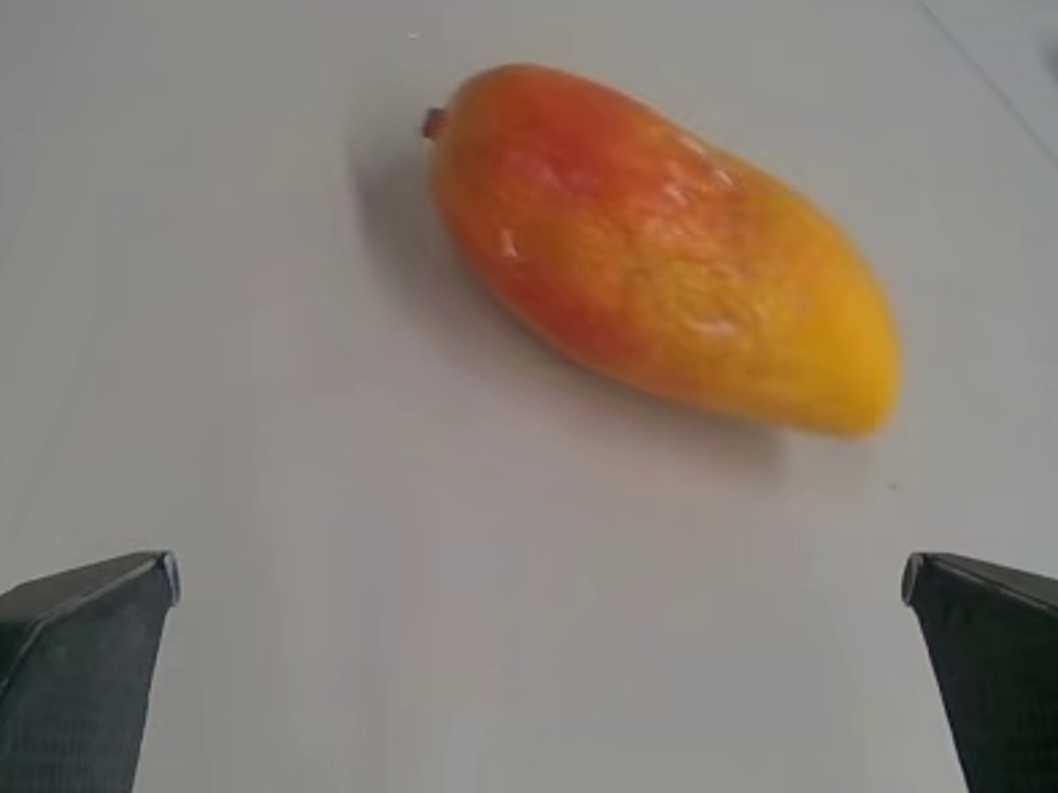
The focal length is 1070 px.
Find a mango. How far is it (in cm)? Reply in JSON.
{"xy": [662, 254], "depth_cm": 22.0}
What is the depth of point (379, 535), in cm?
22.6
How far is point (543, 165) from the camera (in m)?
0.221
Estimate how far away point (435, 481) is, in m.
0.235
